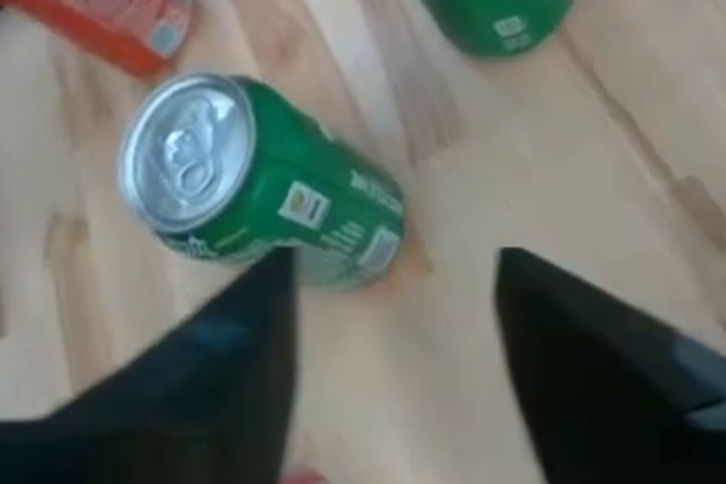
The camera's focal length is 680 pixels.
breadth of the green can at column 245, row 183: 6cm
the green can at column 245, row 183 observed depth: 21cm
